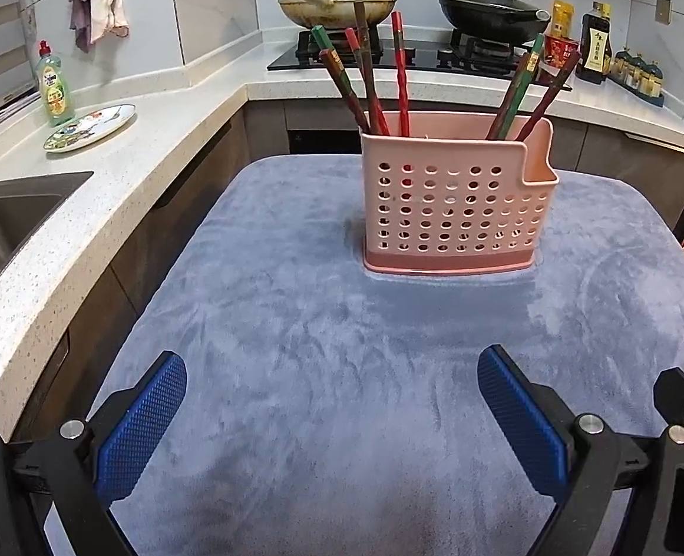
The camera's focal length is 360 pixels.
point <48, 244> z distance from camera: 30.2cm
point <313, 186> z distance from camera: 48.5cm
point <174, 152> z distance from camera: 45.1cm
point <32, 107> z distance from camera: 60.3cm
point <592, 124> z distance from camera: 64.9cm
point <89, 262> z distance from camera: 30.6cm
